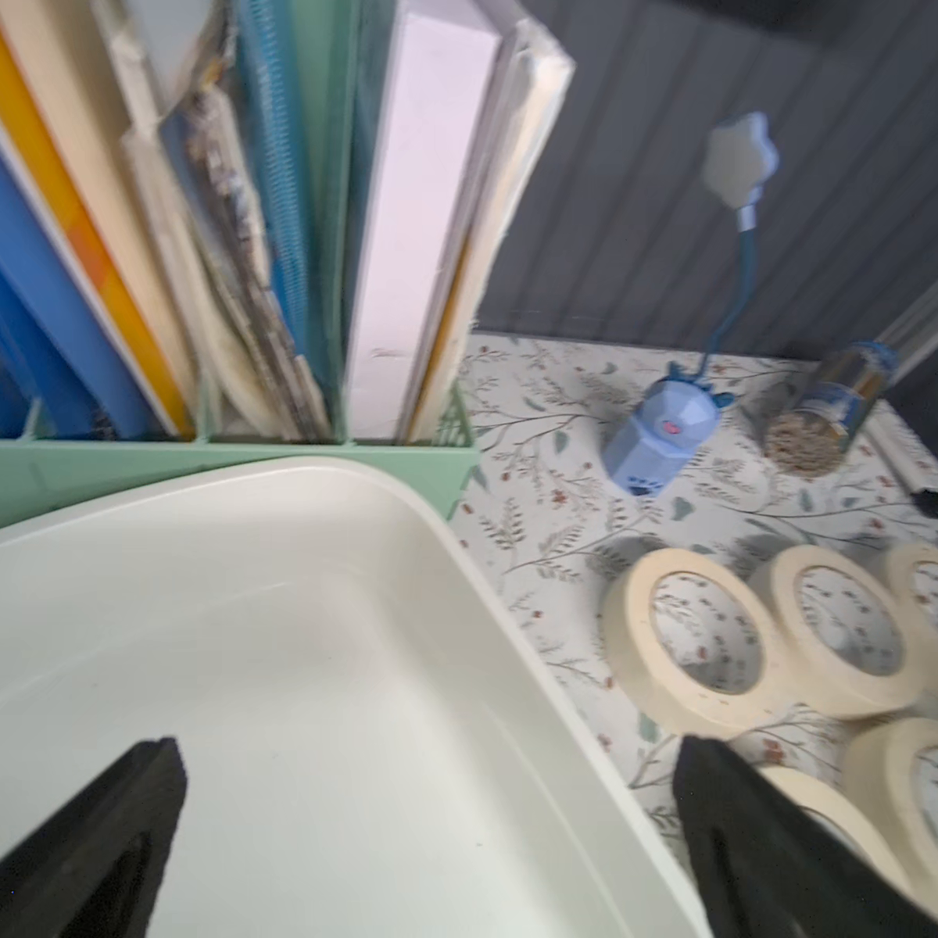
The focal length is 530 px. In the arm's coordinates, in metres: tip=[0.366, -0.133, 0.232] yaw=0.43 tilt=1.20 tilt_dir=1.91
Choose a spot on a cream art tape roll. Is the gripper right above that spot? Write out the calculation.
Cream art tape roll: at (690, 633)
Where the gripper would land: (322, 889)
Offset right in the image: about 0.253 m
Offset up in the image: about 0.146 m
Image right, in the arm's axes = (cos(yaw), sin(yaw)) = (cos(0.43), sin(0.43)) = (0.909, 0.417)
Image up, in the arm's axes = (-sin(yaw), cos(yaw)) = (-0.417, 0.909)
Move = offset right * image right + offset up * image up = 0.253 * (0.909, 0.417) + 0.146 * (-0.417, 0.909) = (0.169, 0.238) m
Goal = tip + move = (0.366, -0.133) + (0.169, 0.238) = (0.535, 0.105) m
Distance to move = sqrt(0.169^2 + 0.238^2) = 0.292 m
Lined up (within 0.02 m)? 0.292 >= 0.02, so no
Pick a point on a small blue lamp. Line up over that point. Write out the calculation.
Small blue lamp: at (674, 421)
Where the gripper would land: (322, 889)
Offset right in the image: about 0.231 m
Offset up in the image: about 0.269 m
Image right, in the arm's axes = (cos(yaw), sin(yaw)) = (cos(0.43), sin(0.43)) = (0.909, 0.417)
Image up, in the arm's axes = (-sin(yaw), cos(yaw)) = (-0.417, 0.909)
Move = offset right * image right + offset up * image up = 0.231 * (0.909, 0.417) + 0.269 * (-0.417, 0.909) = (0.098, 0.341) m
Goal = tip + move = (0.366, -0.133) + (0.098, 0.341) = (0.464, 0.208) m
Distance to move = sqrt(0.098^2 + 0.341^2) = 0.355 m
Lined up before the move (within 0.02 m)? 0.355 >= 0.02, so no
